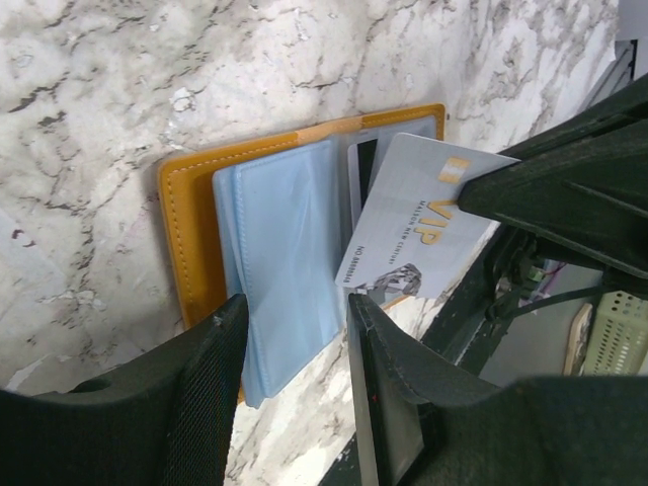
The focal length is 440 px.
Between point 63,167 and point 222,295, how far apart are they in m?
0.07

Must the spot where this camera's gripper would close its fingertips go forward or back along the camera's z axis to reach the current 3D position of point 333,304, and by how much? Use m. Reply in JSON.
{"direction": "forward", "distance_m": 0.057}

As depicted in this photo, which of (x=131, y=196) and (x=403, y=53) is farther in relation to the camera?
(x=403, y=53)

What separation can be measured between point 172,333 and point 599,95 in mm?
549

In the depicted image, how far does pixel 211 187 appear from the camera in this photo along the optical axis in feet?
0.48

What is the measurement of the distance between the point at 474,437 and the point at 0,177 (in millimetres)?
120

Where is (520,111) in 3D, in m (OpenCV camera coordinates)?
(0.154, -0.103, 0.345)

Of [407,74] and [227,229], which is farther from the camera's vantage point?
[407,74]

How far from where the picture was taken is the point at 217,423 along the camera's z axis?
9.8cm

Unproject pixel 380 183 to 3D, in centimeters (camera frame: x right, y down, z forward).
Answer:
(2.2, -2.3, 17.3)

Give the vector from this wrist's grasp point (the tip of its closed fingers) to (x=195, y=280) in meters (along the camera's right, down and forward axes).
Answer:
(-0.035, -0.007, 0.002)

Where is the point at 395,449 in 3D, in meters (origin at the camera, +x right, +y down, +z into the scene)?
(0.011, 0.031, 0.066)

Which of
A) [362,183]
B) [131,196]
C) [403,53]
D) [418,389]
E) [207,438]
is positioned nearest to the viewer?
[418,389]

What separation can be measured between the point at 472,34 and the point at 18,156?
24.8 centimetres

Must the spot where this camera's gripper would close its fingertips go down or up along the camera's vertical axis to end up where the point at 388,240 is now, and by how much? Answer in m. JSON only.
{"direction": "up", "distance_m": 0.021}

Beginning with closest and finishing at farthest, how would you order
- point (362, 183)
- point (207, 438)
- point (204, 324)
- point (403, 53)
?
point (207, 438) < point (204, 324) < point (362, 183) < point (403, 53)

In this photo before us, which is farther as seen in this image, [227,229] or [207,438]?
[227,229]

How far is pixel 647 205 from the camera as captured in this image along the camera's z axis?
158mm

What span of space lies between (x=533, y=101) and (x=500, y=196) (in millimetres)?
241

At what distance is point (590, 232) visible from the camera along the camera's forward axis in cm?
17.3

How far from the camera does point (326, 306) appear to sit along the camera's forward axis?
0.656 feet

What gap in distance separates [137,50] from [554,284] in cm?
51.6

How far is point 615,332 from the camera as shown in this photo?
74.4 cm

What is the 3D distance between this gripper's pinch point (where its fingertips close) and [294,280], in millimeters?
29

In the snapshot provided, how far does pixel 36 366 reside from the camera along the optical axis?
0.12m

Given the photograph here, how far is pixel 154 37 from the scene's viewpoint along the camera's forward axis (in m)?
0.13

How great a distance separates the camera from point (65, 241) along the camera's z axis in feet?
0.40
